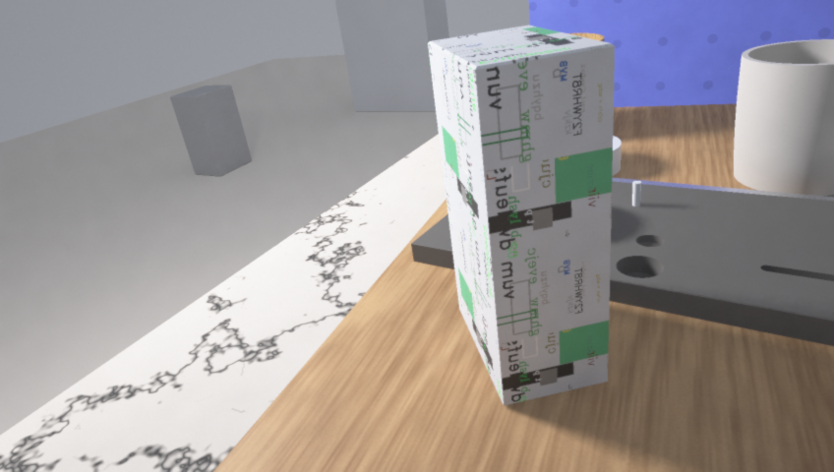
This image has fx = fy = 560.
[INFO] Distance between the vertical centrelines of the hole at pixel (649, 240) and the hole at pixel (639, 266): 3 cm
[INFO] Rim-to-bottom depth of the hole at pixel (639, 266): 1 cm
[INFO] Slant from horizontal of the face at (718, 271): 0 deg
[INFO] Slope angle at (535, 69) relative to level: 90 deg
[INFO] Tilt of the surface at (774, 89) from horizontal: 89 deg
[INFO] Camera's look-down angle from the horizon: 26 deg
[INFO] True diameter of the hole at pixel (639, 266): 2 cm
